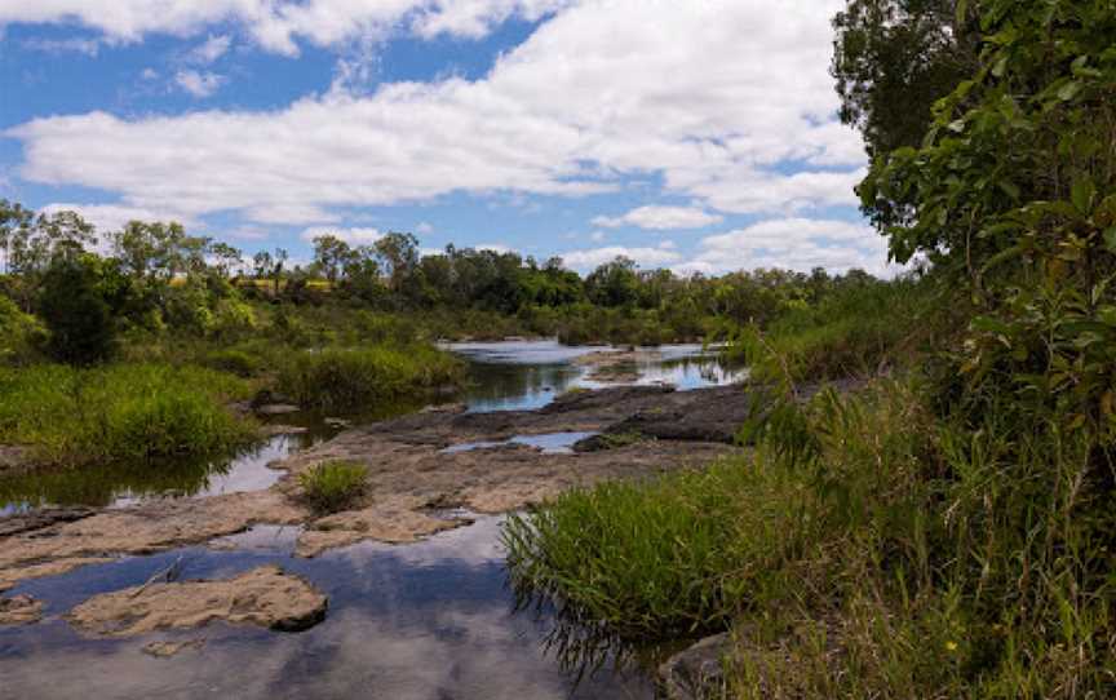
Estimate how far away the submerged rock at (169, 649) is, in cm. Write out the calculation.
Endpoints: (142, 648), (200, 647)
True span ≈ 36.4 cm
Apparent span = √((200 − 142)² + (648 − 647)²) = 58 px
Focal length ≈ 760 px
Distance = focal length × true span ÷ apparent span = 760 × 36.4 ÷ 58 = 477.0 cm
